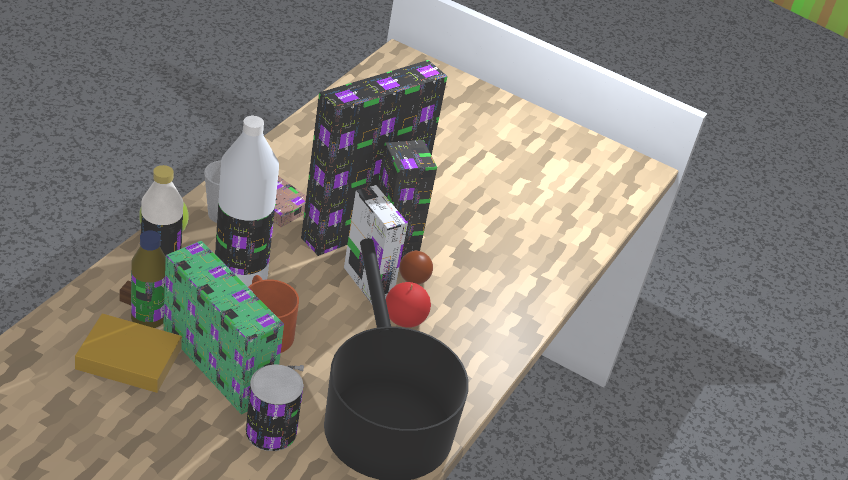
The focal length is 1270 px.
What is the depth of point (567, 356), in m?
2.917
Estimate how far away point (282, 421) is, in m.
1.779
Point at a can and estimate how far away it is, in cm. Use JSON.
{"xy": [274, 407], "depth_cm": 175.6}
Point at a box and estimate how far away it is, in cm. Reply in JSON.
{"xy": [219, 321], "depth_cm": 180.9}
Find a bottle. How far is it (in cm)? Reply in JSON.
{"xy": [148, 281], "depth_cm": 189.8}
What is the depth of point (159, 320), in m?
1.963
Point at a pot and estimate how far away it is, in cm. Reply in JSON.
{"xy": [393, 395], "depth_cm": 193.4}
